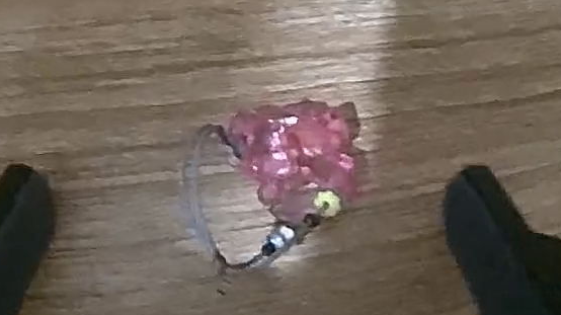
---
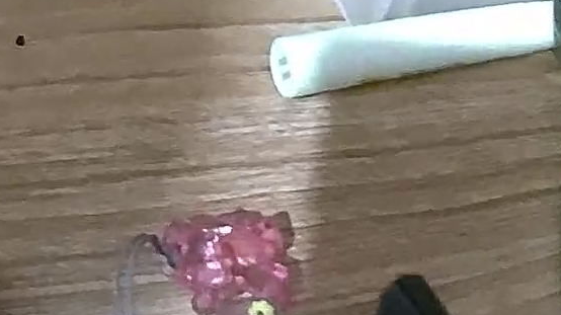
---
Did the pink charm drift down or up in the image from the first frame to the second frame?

down

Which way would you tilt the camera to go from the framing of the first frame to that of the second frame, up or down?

up

